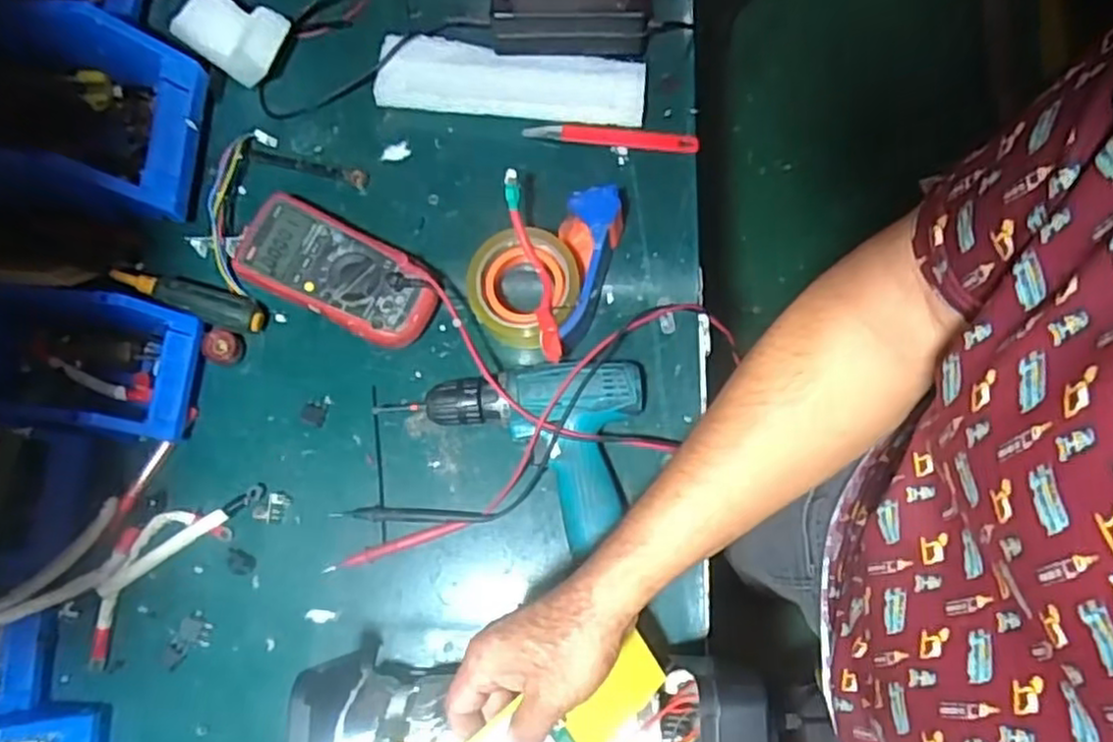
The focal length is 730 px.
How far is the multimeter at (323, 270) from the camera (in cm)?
65.8
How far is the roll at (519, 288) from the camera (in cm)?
65.2
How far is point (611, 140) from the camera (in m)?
0.697
